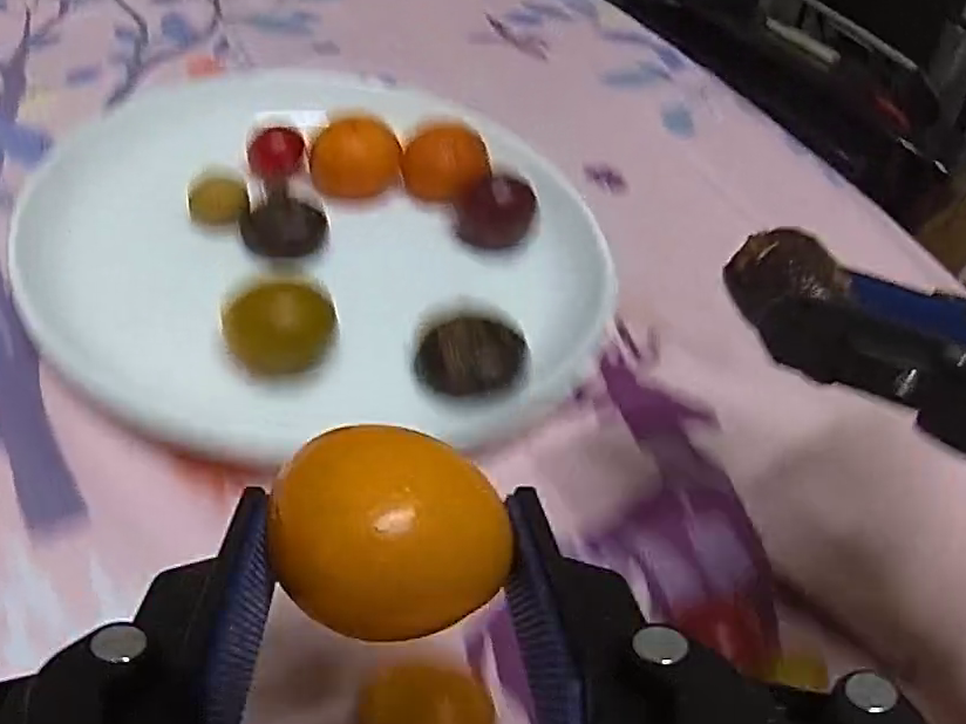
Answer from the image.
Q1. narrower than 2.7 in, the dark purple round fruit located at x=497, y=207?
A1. yes

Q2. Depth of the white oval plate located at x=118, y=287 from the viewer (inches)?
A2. 11.2 in

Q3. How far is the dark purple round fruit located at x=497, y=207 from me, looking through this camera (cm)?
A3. 31.9 cm

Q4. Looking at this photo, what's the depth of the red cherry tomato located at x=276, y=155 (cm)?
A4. 33.7 cm

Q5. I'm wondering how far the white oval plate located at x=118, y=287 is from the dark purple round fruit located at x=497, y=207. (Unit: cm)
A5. 16.8 cm

